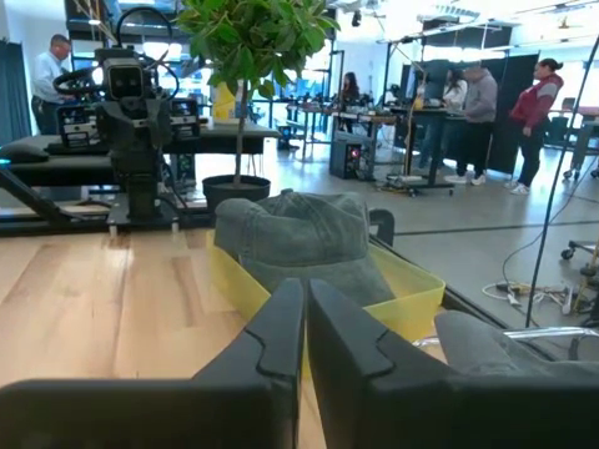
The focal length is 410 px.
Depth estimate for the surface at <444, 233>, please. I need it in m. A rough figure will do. Depth: 3.47 m.
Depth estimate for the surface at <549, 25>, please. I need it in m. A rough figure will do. Depth: 4.80 m.
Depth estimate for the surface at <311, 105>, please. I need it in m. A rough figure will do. Depth: 5.06 m.
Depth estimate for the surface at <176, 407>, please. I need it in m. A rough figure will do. Depth: 0.03 m.
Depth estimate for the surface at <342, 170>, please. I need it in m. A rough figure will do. Depth: 4.98 m.
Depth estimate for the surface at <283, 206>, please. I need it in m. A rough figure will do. Depth: 0.48 m.
